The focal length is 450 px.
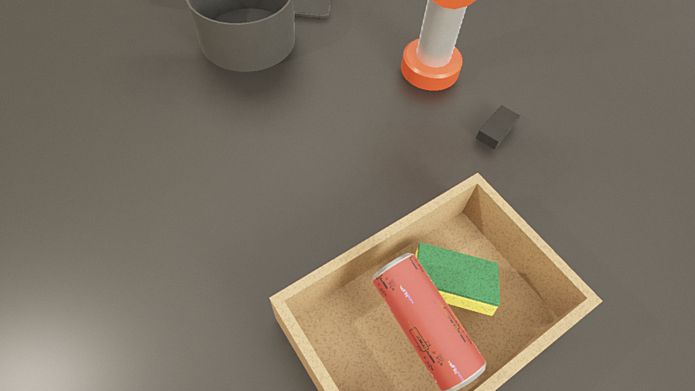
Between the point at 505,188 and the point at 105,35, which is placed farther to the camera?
the point at 105,35

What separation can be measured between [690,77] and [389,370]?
74.8 centimetres

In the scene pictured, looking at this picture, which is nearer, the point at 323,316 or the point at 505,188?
the point at 323,316

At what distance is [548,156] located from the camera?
0.68 meters

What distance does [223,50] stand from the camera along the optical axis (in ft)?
2.34

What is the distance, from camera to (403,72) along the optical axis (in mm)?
751

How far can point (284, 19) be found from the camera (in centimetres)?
70.8

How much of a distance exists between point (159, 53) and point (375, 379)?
2.062 ft

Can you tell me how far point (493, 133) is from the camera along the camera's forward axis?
676 mm

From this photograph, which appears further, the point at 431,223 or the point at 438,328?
the point at 431,223

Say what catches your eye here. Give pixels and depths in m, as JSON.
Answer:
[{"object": "sponge", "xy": [461, 278], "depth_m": 0.505}, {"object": "box", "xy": [497, 126], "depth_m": 0.683}, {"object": "can", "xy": [429, 323], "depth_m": 0.433}]

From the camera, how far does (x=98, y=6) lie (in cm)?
81.9

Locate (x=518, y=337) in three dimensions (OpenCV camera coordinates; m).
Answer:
(0.204, 0.169, 0.534)

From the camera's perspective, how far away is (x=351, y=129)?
69.5 centimetres

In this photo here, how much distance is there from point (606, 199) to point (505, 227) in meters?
0.20

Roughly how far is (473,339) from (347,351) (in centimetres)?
15.1

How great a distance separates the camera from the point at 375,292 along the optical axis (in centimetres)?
55.5

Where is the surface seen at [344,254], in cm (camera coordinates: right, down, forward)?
(-0.3, 6.6, 50.2)
